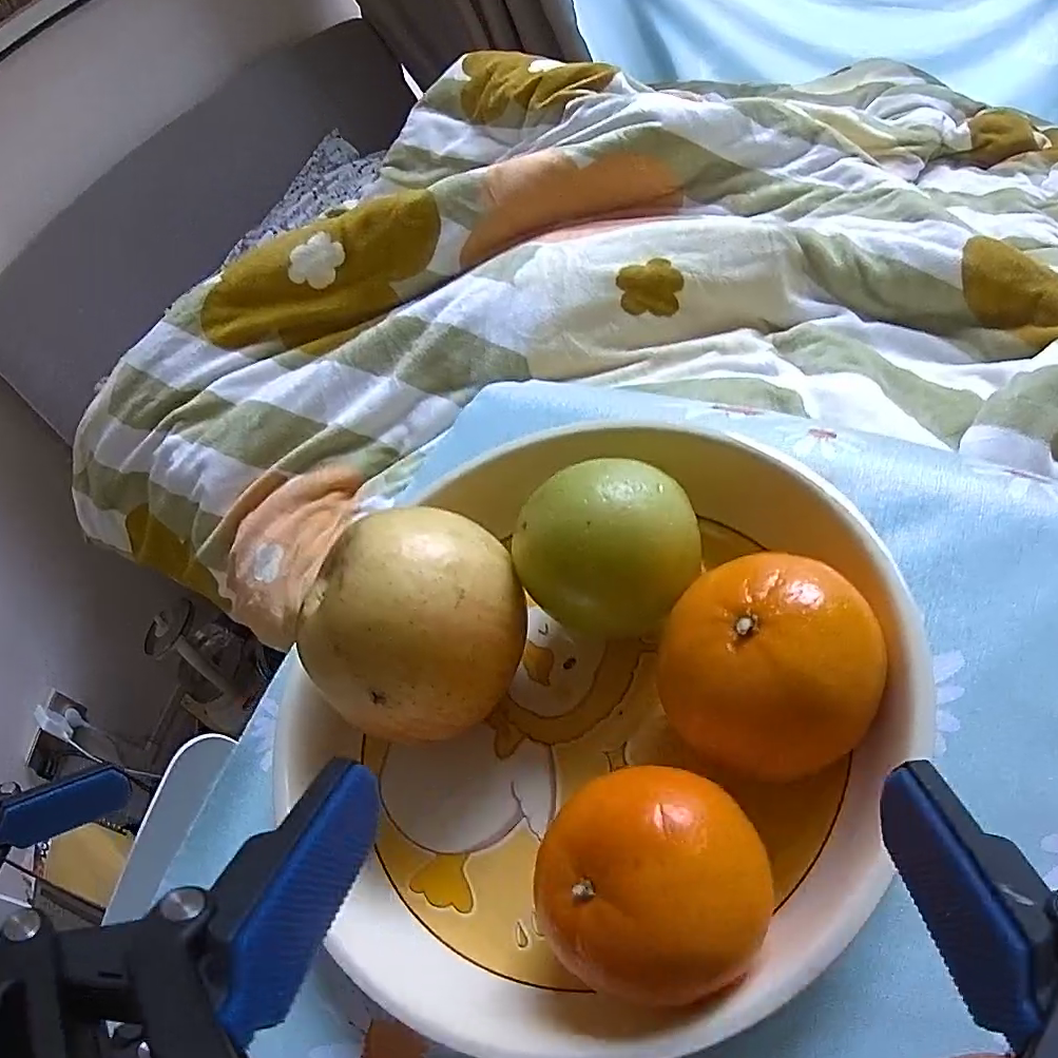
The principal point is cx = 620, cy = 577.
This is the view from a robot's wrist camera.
- position of the green apple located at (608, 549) wrt camera, x right, y down, z forward, units inches?
= (-0.2, -0.5, 6.9)
